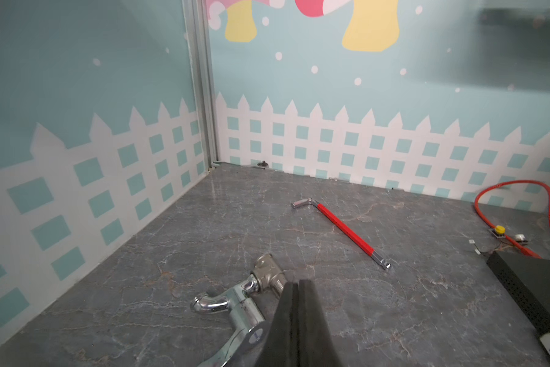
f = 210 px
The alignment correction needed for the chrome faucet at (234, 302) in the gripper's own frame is 2.5 inches left and 4.4 inches down.
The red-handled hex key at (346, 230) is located 10.2 inches from the end effector's fingertips.
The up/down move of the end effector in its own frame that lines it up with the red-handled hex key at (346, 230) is 5.4 inches down.
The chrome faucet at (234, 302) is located 5.8 inches from the end effector's fingertips.
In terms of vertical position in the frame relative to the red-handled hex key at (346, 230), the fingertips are further down.
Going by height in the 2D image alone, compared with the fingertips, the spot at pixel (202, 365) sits lower.
